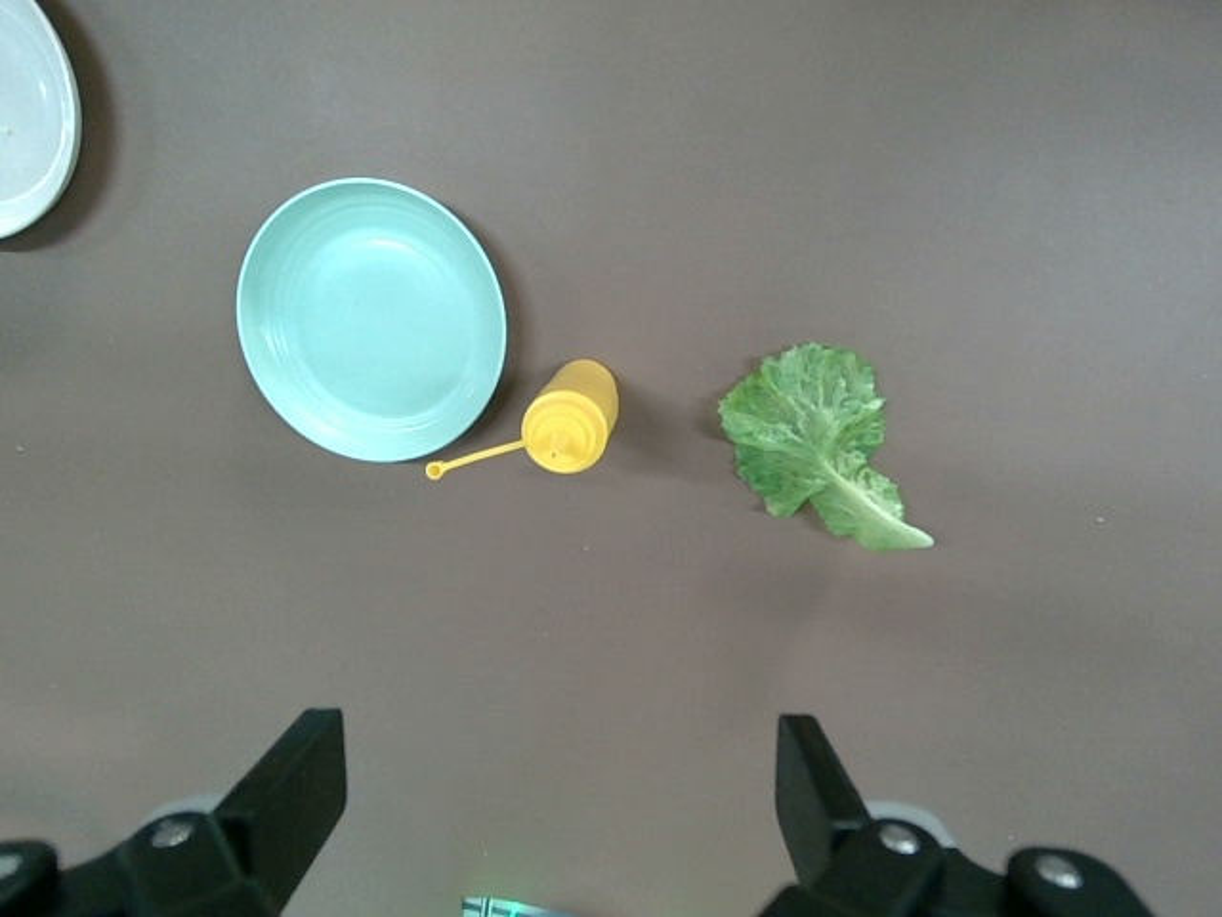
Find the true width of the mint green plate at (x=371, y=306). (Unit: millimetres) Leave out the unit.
196

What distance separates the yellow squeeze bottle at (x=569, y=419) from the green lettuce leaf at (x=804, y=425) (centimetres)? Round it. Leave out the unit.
20

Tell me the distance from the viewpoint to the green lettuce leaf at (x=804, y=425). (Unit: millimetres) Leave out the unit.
520

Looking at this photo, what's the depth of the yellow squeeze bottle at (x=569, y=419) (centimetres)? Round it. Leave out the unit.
40

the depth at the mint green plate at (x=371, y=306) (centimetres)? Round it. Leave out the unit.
54

